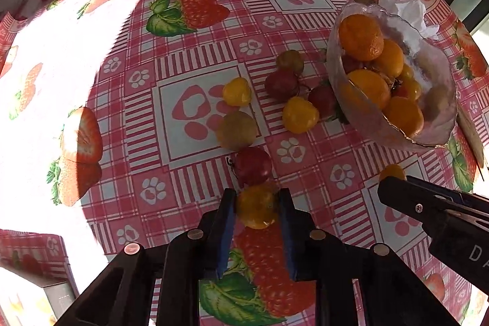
After rotating the image 360 degrees, is the round orange fruit at x=360, y=32 on the left or right of the tan-brown round fruit at x=237, y=131?
=> right
If a person looks straight into the lens, is the round orange fruit at x=360, y=32 on their left side relative to the red cherry tomato at x=252, y=163?
=> yes
